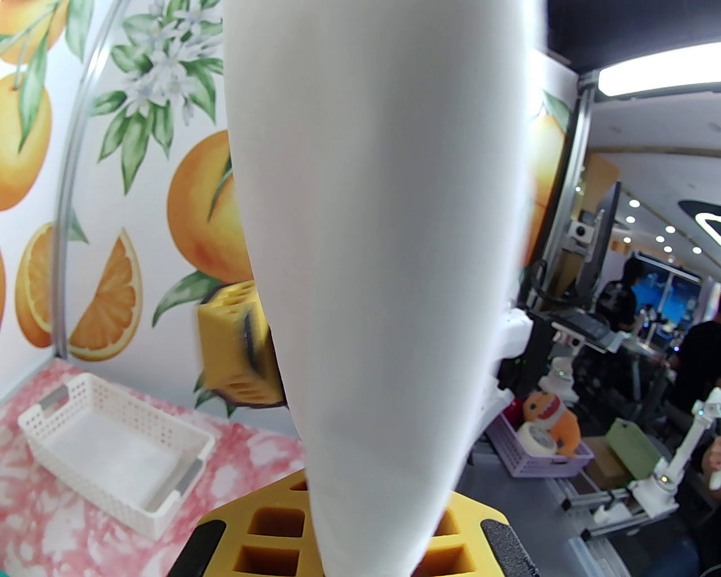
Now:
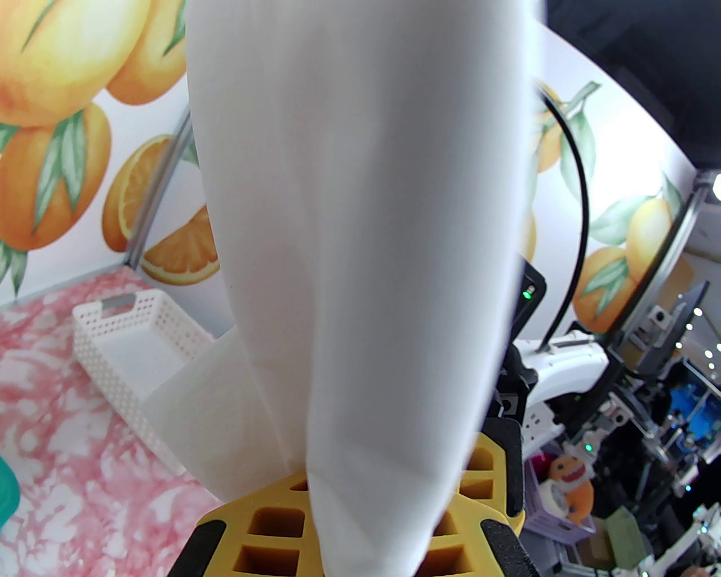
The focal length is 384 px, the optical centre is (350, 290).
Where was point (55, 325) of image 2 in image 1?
[12, 438]
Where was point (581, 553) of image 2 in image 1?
[591, 475]
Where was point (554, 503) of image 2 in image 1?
[538, 444]
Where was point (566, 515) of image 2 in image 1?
[556, 452]
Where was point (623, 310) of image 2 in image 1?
[538, 238]
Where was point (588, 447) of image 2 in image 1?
[561, 373]
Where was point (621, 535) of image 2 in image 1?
[626, 446]
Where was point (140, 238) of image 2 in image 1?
[59, 326]
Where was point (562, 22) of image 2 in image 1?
out of view
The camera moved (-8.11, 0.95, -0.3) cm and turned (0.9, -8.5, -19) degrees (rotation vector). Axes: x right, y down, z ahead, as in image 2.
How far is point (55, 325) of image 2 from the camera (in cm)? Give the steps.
In image 1: (12, 438)
Lens distortion: too large to triangulate
Estimated depth ≈ 48.6 cm
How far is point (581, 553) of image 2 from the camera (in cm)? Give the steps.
In image 1: (591, 475)
Lens distortion: too large to triangulate
Estimated depth ≈ 77.4 cm
